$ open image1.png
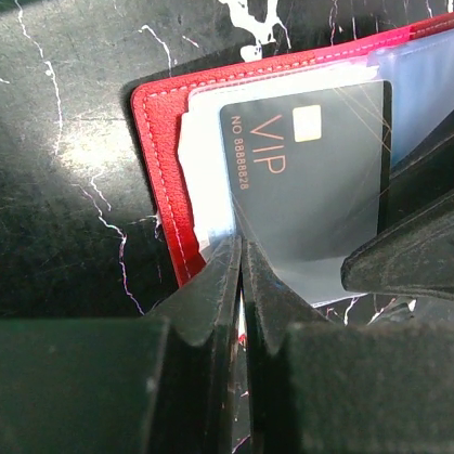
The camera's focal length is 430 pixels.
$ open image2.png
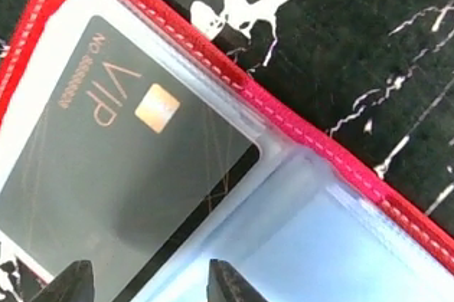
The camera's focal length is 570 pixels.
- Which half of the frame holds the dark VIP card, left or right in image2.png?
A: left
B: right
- A: left
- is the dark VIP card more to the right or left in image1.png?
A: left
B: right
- B: right
